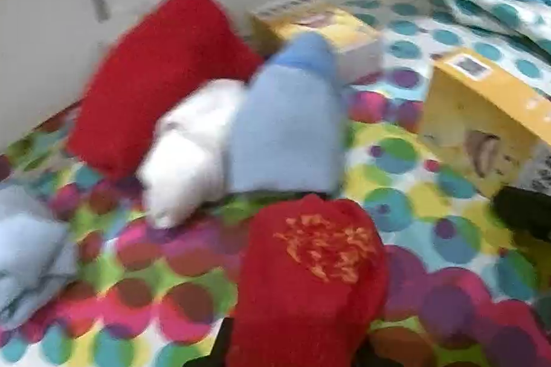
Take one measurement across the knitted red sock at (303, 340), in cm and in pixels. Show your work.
Physical size ~ 3.3 cm
Edge pixels: (233, 330), (356, 349)
Size in pixels = sqrt((356 - 233)**2 + (349 - 330)**2) = 124 px
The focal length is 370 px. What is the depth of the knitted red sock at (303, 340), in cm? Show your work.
Distance from the camera = focal length * physical size / size in pixels = 370 * 3.3 / 124 = 9.8 cm
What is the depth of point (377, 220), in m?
0.167
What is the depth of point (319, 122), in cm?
14.9
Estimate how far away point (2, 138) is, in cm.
22.0
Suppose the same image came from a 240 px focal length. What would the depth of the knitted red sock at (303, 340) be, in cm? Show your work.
Distance from the camera = focal length * physical size / size in pixels = 240 * 3.3 / 124 = 6.4 cm
